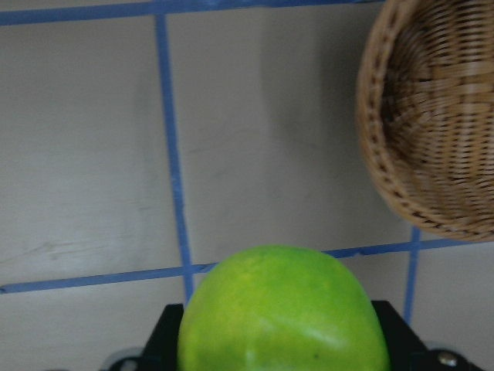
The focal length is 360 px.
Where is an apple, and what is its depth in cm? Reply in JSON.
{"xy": [276, 308], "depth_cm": 13.1}
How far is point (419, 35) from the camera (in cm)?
30.4
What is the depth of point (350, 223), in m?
0.35
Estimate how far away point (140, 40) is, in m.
0.29
